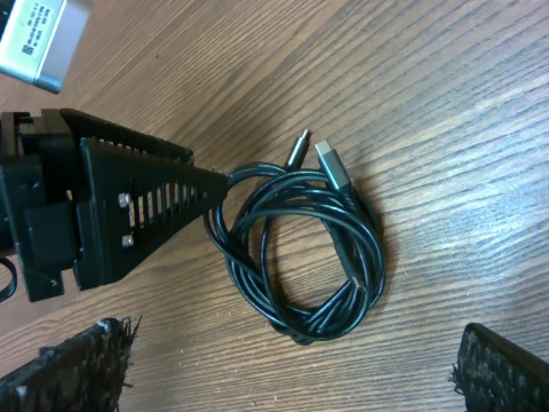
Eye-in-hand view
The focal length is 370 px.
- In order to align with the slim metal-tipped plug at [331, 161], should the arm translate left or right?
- Right
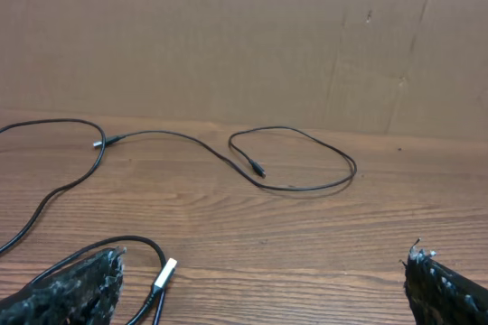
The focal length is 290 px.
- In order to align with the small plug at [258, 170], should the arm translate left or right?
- Left
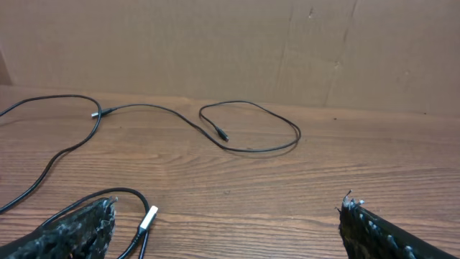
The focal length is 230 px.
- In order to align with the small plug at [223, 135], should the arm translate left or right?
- Left
